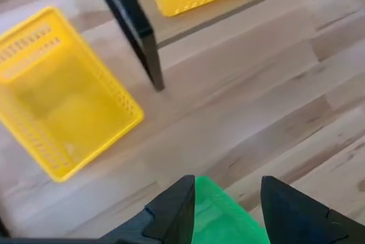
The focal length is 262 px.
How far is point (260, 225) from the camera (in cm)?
36.1
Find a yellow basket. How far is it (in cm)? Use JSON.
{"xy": [50, 88], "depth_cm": 31.8}
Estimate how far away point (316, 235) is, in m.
0.064
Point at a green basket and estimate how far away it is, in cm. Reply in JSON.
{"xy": [227, 238], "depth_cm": 35.1}
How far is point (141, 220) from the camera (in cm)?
6.7
